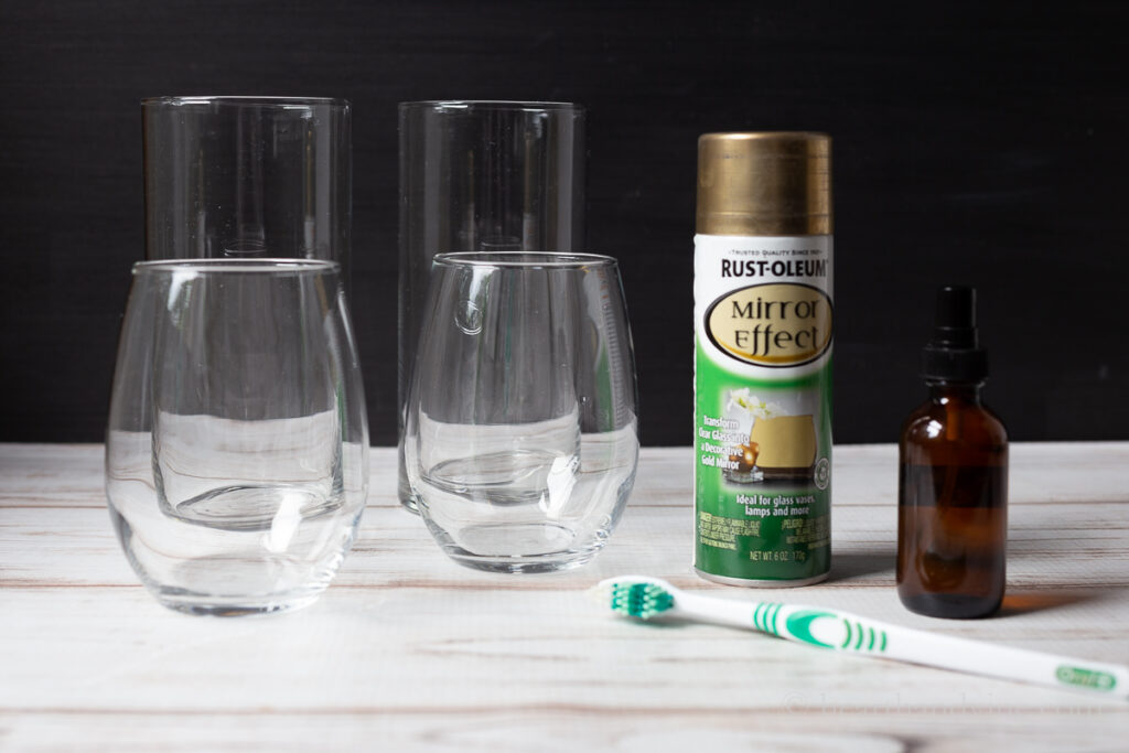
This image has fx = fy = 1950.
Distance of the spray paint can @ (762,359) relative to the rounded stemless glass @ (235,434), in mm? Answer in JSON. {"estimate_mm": 211}
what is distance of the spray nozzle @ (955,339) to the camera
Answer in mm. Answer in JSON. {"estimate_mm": 747}
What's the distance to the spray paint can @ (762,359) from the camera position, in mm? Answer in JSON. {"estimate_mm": 783}
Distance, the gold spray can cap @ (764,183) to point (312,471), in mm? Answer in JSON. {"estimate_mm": 211}
